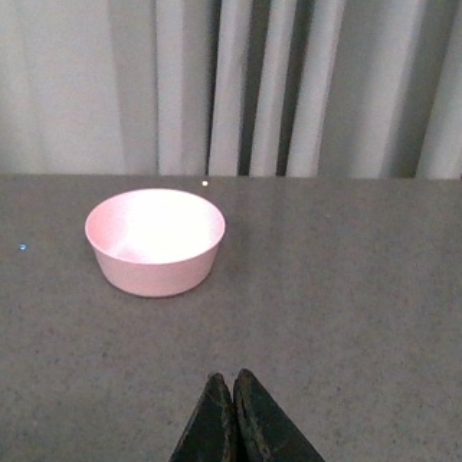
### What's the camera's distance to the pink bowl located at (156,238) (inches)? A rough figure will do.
22 inches

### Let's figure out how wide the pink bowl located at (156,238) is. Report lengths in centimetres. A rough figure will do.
11 centimetres

